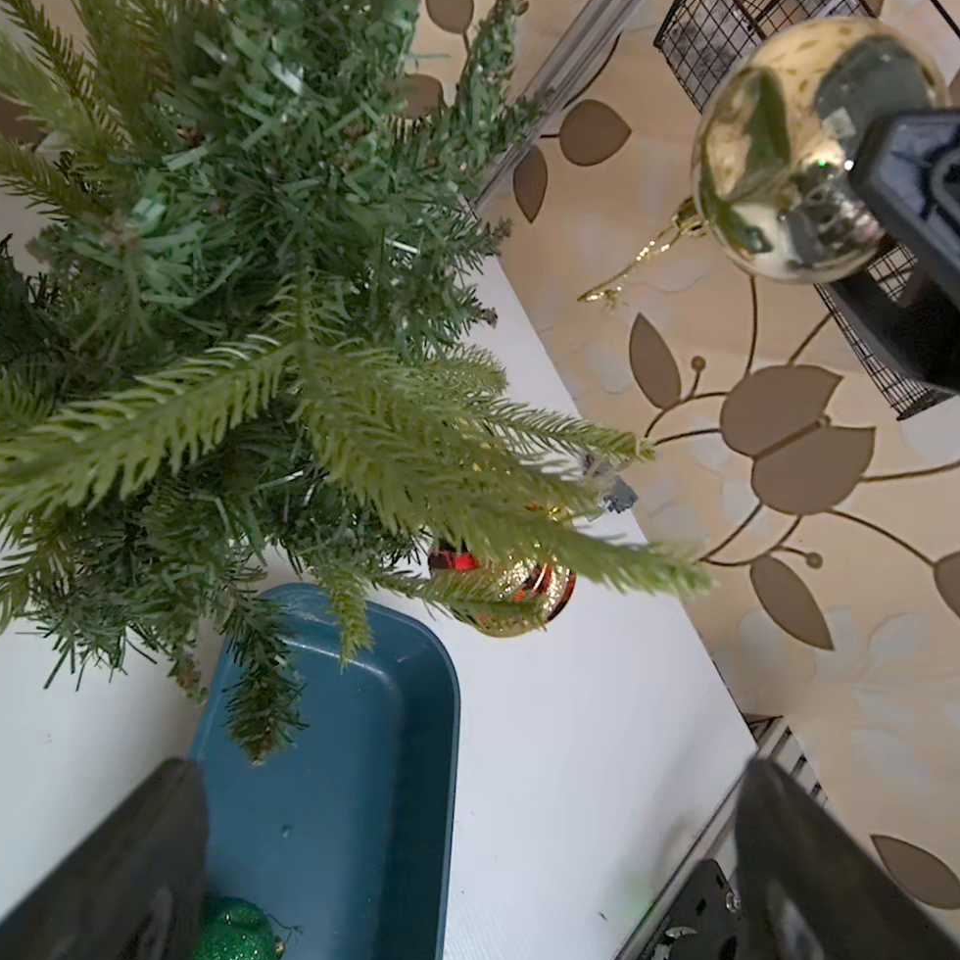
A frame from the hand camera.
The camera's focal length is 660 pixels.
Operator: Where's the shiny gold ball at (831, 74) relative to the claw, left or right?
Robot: right
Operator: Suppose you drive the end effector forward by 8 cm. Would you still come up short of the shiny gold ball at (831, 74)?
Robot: yes
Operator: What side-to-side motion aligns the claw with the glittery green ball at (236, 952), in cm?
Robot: left by 11.8 cm
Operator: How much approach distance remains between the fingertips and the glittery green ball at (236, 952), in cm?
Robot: 11.7 cm
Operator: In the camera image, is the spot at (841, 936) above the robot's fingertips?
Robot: no
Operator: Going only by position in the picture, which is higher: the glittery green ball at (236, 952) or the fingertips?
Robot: the fingertips
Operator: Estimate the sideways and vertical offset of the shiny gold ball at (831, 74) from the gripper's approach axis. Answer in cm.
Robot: right by 8.5 cm, then up by 8.7 cm
